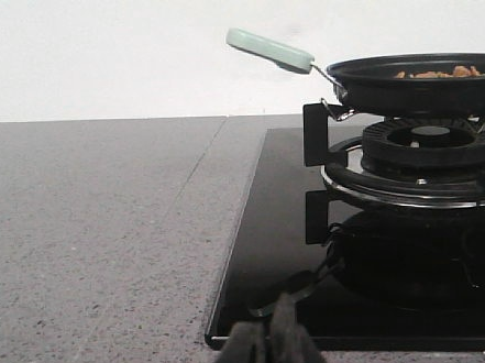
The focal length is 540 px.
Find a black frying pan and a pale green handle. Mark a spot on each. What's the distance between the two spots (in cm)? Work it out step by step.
Black frying pan: at (367, 87), depth ~ 37.4 cm
Pale green handle: at (289, 57), depth ~ 38.2 cm
Difference in the image plane ~ 5.9 cm
Depth difference = 38.2 - 37.4 = 0.8 cm
Straight-line distance = sqrt(difference in the image plane**2 + depth difference**2) = sqrt(5.9**2 + 0.8**2) = 6.0 cm
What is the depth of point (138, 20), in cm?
67.3
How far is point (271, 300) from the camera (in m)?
0.28
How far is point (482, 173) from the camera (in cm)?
39.1
